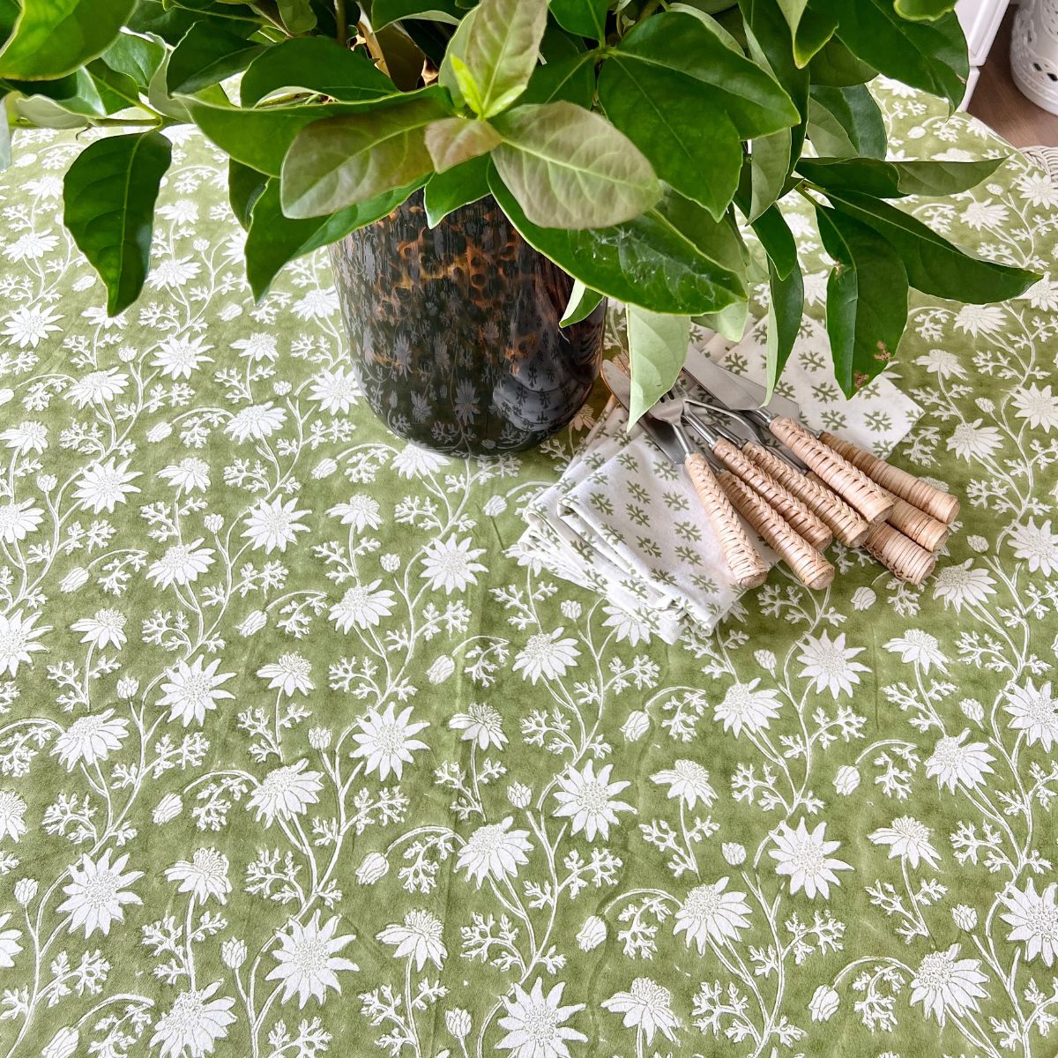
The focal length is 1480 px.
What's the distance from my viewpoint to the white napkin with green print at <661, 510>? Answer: ~103.0 centimetres
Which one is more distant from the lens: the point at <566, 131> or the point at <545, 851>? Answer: the point at <545, 851>
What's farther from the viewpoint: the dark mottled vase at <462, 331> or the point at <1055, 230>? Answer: the point at <1055, 230>
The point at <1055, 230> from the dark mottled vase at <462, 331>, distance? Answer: ~58.3 centimetres
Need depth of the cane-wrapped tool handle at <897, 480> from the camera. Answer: ~104.4 centimetres
